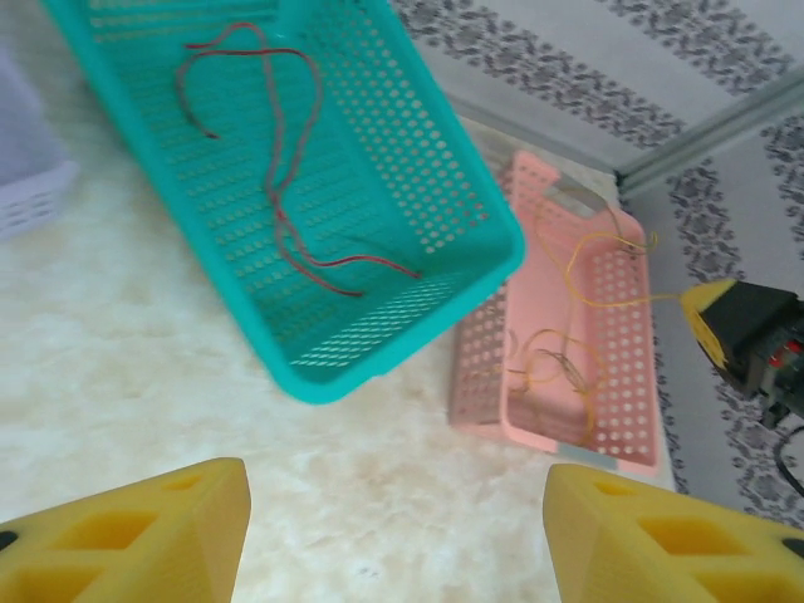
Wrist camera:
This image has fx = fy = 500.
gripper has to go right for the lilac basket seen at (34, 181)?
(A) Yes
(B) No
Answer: B
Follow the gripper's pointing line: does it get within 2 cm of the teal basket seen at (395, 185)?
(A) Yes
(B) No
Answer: B
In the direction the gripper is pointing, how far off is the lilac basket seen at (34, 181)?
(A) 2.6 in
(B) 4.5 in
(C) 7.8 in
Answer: C
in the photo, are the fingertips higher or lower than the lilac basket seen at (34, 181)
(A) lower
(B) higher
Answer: A
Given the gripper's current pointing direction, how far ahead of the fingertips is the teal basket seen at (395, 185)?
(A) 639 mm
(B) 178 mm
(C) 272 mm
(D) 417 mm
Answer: D
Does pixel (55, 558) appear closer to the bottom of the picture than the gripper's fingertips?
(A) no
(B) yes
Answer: B
